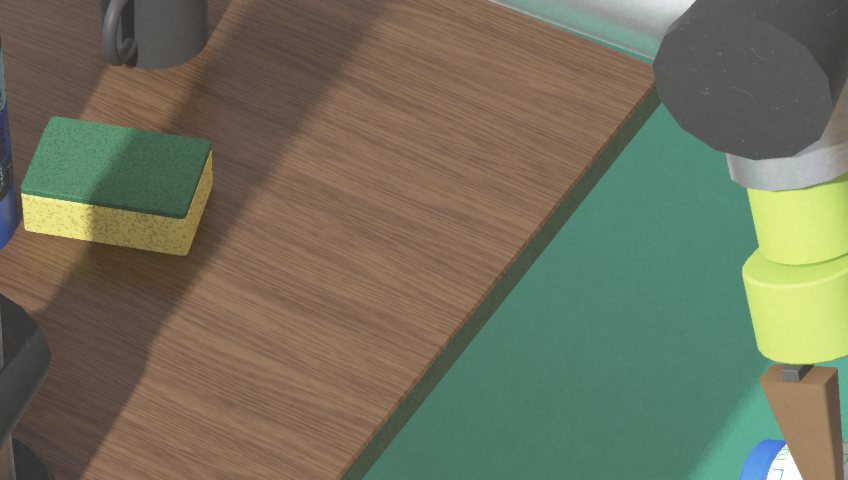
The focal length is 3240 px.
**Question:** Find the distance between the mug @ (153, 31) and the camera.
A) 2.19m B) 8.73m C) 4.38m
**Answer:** A) 2.19m

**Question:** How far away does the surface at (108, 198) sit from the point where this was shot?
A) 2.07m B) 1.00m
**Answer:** A) 2.07m

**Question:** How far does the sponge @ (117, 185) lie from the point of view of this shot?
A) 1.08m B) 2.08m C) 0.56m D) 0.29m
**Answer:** B) 2.08m

